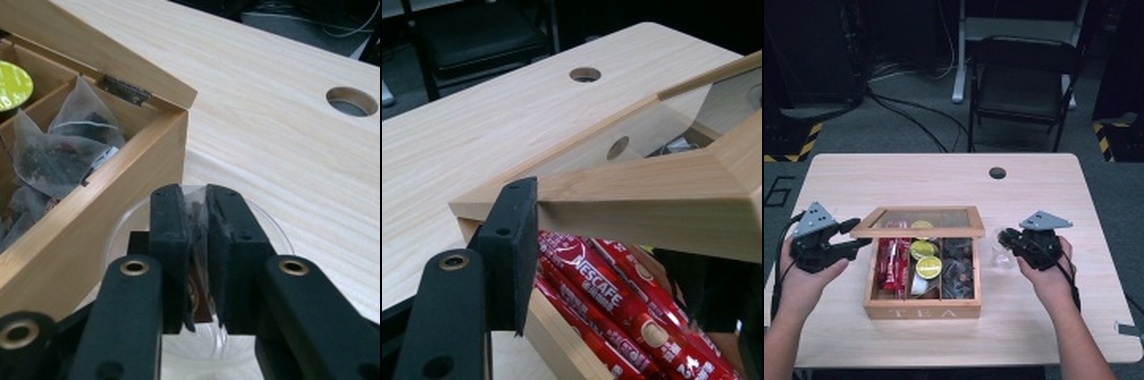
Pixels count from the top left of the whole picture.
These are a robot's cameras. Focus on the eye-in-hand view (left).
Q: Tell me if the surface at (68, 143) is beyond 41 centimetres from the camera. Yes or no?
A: No.
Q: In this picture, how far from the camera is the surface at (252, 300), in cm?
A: 7.9
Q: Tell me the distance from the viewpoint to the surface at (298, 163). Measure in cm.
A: 29.7
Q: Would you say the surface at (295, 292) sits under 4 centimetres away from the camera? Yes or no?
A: No.
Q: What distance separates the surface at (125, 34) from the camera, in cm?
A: 41.8
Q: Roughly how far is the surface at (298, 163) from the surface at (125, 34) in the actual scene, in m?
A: 0.270
